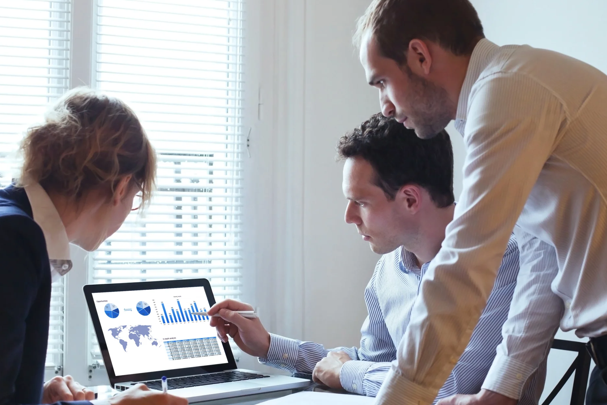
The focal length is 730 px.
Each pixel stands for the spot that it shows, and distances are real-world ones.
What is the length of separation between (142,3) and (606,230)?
2.20 meters

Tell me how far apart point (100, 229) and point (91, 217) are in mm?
45

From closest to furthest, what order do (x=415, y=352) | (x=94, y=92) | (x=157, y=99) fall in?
1. (x=415, y=352)
2. (x=94, y=92)
3. (x=157, y=99)

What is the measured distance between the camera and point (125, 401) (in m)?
1.21

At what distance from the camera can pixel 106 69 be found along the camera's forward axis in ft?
9.38

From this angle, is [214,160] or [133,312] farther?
[214,160]

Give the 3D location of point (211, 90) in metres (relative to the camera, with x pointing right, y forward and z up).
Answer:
(-0.38, 3.02, 0.46)

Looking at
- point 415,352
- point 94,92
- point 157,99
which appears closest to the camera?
point 415,352

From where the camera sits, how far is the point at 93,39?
2.81 metres

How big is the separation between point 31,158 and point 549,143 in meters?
0.89

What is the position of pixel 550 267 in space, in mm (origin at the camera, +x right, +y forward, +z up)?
(489, 1434, -129)

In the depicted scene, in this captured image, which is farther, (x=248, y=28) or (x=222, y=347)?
(x=248, y=28)

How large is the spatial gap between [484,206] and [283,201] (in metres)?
1.91

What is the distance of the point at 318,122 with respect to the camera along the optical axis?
3.06 m

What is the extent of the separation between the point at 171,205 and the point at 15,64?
2.53ft

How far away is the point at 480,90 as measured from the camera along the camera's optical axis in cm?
127

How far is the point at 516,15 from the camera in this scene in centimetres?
256

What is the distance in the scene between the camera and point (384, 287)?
200 centimetres

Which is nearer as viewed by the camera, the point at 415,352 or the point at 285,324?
the point at 415,352

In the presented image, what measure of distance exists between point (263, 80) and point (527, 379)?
6.36 feet

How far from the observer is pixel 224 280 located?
302 cm

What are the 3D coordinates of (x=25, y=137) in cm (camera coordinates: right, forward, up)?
(-49, 130, 11)

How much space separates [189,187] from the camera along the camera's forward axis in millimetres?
2967
